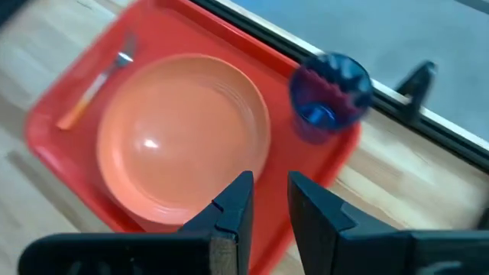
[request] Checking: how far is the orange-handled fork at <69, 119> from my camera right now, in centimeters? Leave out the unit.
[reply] 41.3
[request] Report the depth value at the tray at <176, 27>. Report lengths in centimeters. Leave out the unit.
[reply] 44.7
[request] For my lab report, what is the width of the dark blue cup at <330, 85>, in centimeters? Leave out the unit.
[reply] 8.8
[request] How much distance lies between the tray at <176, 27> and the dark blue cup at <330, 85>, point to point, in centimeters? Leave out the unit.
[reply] 30.2
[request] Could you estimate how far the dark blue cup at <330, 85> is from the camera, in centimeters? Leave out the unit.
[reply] 31.0
